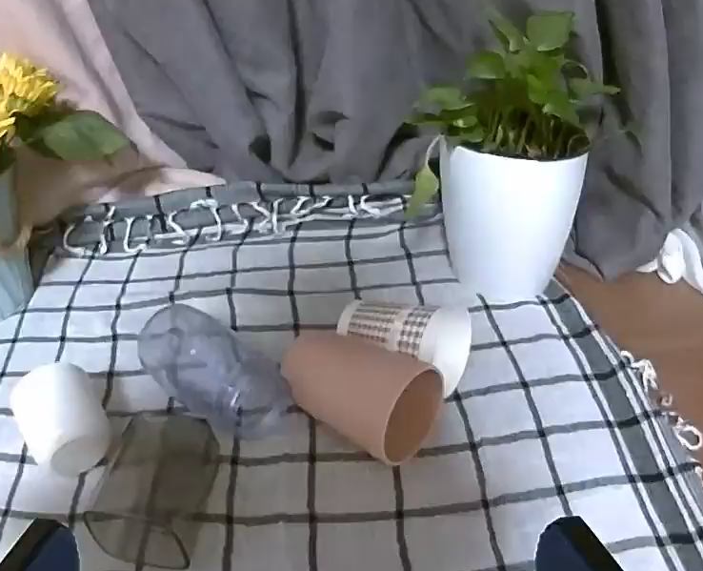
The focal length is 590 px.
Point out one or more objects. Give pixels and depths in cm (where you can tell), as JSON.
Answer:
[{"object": "bluish clear cup", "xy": [213, 371]}, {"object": "smoky clear square cup", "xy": [156, 490]}, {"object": "patterned white cup", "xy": [408, 334], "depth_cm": 44.0}, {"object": "tan cup", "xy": [364, 395], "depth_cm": 38.5}, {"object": "white plant pot", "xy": [510, 221], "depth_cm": 51.1}]

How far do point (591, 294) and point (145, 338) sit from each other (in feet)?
1.448

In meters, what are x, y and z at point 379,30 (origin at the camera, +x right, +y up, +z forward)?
(0.032, 0.260, 0.556)

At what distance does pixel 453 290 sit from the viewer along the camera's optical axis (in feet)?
1.928

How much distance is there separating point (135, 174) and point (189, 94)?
0.146 m

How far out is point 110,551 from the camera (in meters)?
0.342

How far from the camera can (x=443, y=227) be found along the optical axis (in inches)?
26.70

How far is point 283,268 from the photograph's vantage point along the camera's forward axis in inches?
24.65

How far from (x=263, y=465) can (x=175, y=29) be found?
43.7cm

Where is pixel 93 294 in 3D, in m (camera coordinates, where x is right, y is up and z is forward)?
(-0.282, -0.005, 0.603)

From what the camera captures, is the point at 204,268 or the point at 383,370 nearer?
the point at 383,370

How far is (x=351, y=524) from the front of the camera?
36.4 centimetres

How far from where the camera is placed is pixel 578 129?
1.604ft

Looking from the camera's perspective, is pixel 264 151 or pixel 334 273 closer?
pixel 334 273

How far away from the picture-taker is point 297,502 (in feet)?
1.248

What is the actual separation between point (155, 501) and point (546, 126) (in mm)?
456

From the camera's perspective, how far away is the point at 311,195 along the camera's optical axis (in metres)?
0.693

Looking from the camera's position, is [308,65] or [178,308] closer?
[178,308]
